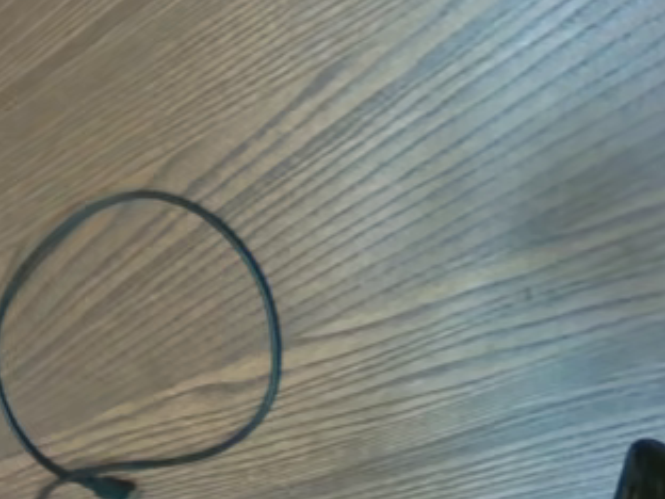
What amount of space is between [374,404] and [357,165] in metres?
0.12

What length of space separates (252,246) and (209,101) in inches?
3.24

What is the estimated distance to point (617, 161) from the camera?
1.020 feet

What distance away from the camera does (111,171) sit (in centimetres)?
39.7

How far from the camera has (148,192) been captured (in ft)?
1.28

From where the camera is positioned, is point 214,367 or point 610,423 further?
point 214,367

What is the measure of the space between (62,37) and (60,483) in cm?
28.1

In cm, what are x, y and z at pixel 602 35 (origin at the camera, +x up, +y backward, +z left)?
(9.4, -30.6, -11.7)

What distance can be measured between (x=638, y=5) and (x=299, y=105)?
0.526 ft

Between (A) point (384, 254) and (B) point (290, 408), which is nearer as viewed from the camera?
(A) point (384, 254)

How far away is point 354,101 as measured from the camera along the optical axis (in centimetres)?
34.5

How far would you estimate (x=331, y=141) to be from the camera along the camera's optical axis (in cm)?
35.1

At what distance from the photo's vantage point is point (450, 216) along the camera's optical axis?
0.34m

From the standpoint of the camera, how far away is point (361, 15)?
0.34 metres

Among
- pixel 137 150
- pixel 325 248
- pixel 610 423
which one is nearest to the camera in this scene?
pixel 610 423

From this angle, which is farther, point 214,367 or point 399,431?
point 214,367

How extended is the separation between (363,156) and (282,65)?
65 millimetres

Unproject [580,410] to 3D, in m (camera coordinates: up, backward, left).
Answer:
(-0.074, -0.331, -0.114)

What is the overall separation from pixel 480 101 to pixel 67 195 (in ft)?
0.81

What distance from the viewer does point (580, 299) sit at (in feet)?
1.06

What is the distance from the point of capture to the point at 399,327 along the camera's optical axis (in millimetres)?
353

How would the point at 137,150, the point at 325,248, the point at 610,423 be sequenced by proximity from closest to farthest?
the point at 610,423
the point at 325,248
the point at 137,150

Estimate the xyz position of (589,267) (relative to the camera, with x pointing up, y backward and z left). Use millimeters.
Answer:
(-8, -321, -115)
